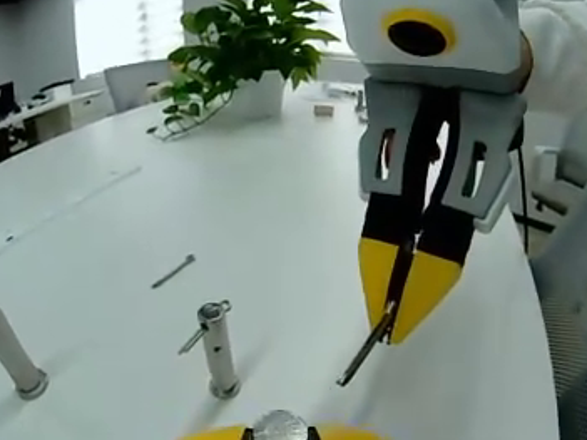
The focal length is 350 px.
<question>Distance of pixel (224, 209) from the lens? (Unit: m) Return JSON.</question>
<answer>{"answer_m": 0.405}</answer>
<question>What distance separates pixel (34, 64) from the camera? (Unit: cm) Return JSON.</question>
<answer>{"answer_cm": 354.2}</answer>
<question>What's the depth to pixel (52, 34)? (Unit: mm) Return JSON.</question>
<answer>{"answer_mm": 3239}</answer>
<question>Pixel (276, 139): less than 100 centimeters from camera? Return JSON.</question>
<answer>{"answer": true}</answer>
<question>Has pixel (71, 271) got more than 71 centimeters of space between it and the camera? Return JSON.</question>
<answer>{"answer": false}</answer>
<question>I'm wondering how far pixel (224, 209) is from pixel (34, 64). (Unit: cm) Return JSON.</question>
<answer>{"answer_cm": 513.1}</answer>
